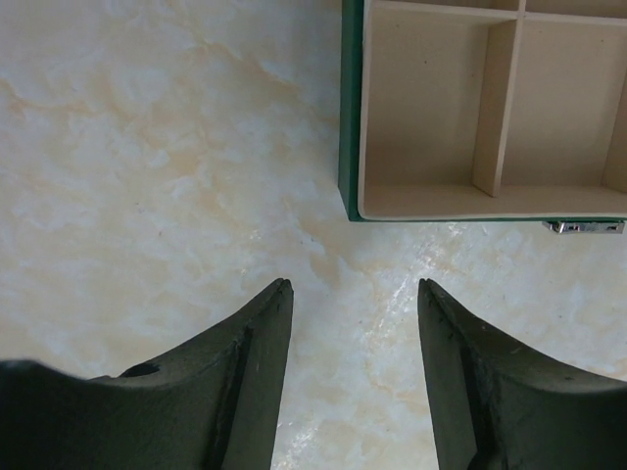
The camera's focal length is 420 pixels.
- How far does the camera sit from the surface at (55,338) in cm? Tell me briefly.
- About 26.6 centimetres.
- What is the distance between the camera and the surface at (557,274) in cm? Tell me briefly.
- About 25.6 centimetres from the camera.
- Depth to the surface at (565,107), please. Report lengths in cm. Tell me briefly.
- Somewhere near 21.9 centimetres.
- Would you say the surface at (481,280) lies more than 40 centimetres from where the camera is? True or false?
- False
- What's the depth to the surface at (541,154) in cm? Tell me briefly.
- 22.7 centimetres.
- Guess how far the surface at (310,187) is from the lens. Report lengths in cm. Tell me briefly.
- Maybe 23.6 centimetres.
